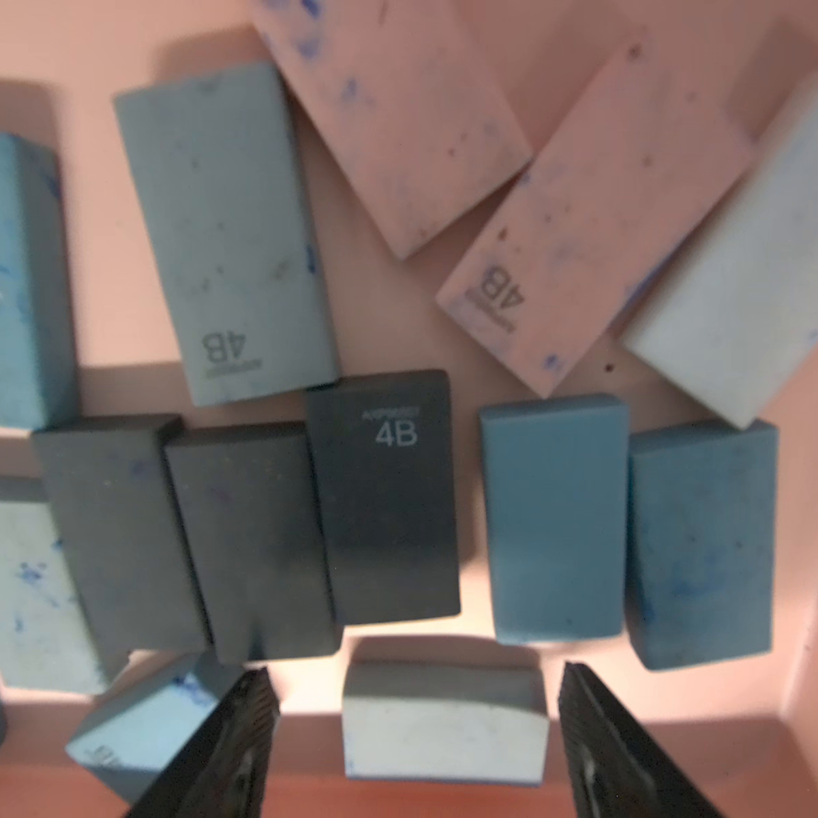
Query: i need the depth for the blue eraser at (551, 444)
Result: 8cm
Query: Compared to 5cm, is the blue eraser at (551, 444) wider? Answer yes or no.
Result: No
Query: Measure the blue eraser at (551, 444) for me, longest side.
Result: 5cm
